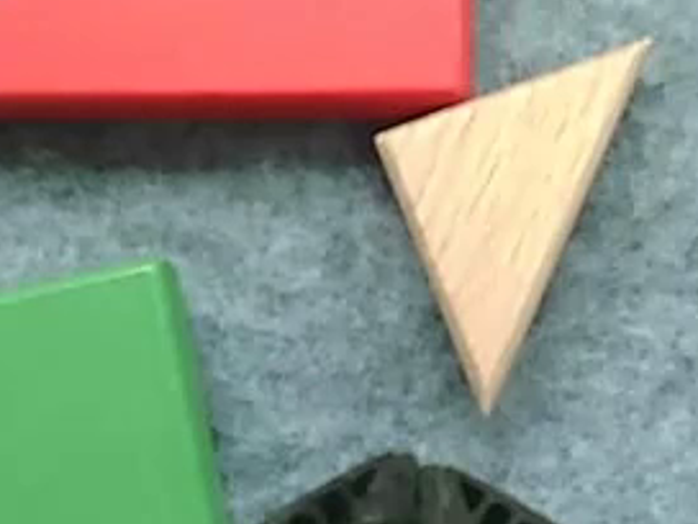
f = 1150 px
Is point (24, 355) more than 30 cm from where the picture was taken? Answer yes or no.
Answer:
No
